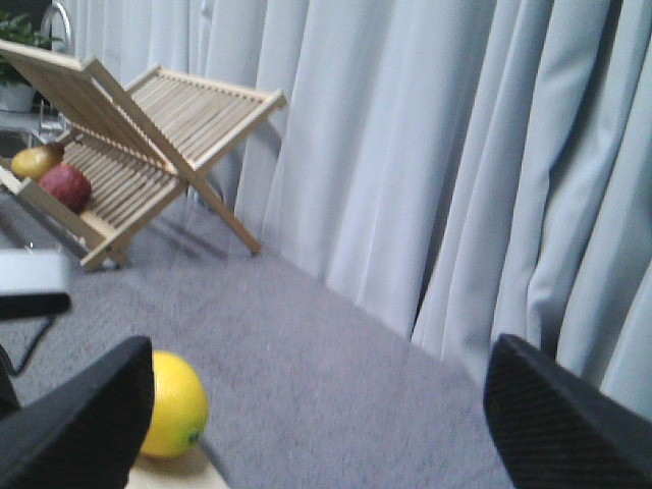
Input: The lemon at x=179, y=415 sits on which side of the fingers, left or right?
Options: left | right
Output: left
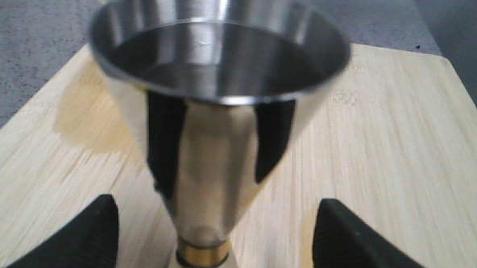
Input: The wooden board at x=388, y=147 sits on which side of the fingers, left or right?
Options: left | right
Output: right
